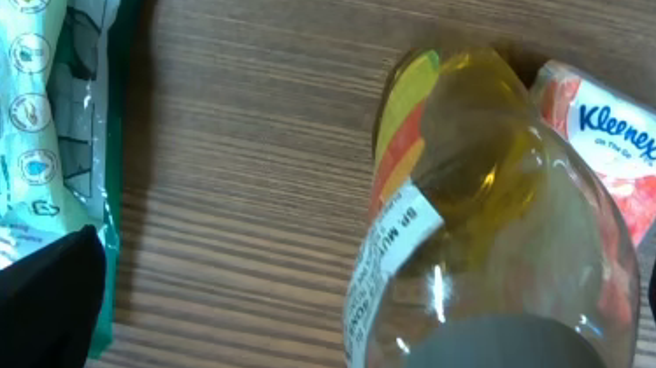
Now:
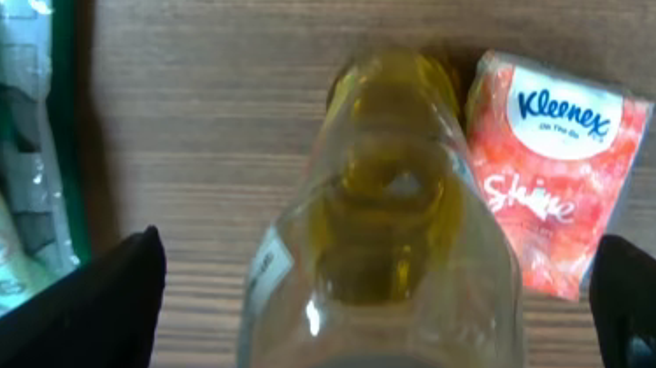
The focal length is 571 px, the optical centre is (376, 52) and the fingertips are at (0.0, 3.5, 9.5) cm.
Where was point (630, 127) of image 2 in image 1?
out of view
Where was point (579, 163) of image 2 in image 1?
[624, 183]
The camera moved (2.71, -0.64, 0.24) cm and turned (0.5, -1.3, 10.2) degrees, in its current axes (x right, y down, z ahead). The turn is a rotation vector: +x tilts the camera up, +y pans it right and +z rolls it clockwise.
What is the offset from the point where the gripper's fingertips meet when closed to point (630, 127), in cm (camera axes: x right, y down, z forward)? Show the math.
In image 1: out of view, so can't triangulate
Depth ≈ 17.9 cm
Right of the camera = (x - centre x) * depth / focal length = (630 - 376) * 17.9 / 571 = 8.0 cm
Down from the camera = (y - centre y) * depth / focal length = (127 - 52) * 17.9 / 571 = 2.4 cm
Offset = (right, down, depth) - fingertips = (8.0, 2.4, 17.9) - (0.0, 3.5, 9.5) = (8.0, -1.1, 8.4) cm
Between the fingers? no
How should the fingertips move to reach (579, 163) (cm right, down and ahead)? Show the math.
In image 1: (624, 183)
Lens distortion: small
Without the rotation = (624, 183) rotated by (-0.5, 1.3, -10.2) degrees = (660, 142)
Disparity in x = 660 - 579 = 81 px
Pixels from centre = 660 - 376 = 284 px
Depth = (focal length * move right - pixels from centre * move ahead) / disparity = (571 * 2.71 - 284 * 0.24) / 81 = (1547.41 - 68.16) / 81 = 1479.25 / 81 = 18.3 cm
Right of the camera = (x - centre x) * depth / focal length = (579 - 376) * 18.3 / 571 = 6.5 cm
Down from the camera = (y - centre y) * depth / focal length = (163 - 52) * 18.3 / 571 = 3.6 cm
Offset = (right, down, depth) - fingertips = (6.5, 3.6, 18.3) - (0.0, 3.5, 9.5) = (6.5, 0.1, 8.8) cm
Between the fingers? no
